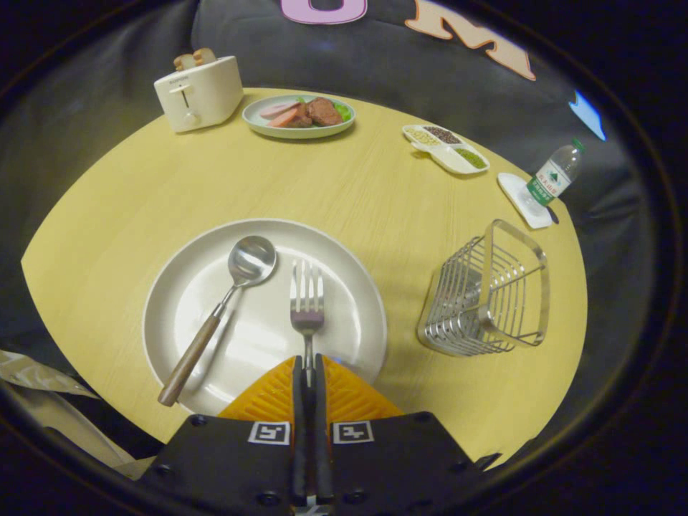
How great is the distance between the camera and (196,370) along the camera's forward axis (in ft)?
0.516

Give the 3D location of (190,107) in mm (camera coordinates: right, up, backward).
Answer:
(-256, 321, -264)

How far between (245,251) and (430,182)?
0.942 feet

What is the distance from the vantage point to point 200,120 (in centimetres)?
30.4

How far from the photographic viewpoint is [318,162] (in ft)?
1.034

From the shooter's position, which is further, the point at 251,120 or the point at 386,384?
the point at 251,120

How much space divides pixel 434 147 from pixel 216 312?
437 millimetres

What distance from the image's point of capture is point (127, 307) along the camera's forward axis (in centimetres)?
17.4

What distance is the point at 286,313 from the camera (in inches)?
7.99

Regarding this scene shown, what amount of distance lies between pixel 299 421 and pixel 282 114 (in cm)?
47.3

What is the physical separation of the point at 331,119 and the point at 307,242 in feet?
0.931

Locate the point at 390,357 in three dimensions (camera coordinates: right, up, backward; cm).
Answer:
(4.7, -10.7, -20.1)

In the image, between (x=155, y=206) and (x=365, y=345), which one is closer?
(x=365, y=345)

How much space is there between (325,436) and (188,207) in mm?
311

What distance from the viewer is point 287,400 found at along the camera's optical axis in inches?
3.31

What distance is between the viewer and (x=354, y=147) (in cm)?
34.2

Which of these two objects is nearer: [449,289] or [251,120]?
[449,289]

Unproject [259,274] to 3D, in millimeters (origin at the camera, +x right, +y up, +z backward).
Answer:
(-79, -17, -210)

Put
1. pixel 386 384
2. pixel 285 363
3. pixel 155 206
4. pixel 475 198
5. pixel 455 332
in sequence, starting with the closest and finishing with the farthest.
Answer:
pixel 285 363
pixel 455 332
pixel 386 384
pixel 155 206
pixel 475 198

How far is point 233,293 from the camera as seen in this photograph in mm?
192

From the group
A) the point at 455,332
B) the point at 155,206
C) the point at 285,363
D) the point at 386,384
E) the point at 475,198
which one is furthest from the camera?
the point at 475,198

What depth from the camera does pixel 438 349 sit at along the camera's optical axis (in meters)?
0.201

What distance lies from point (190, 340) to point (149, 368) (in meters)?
0.071
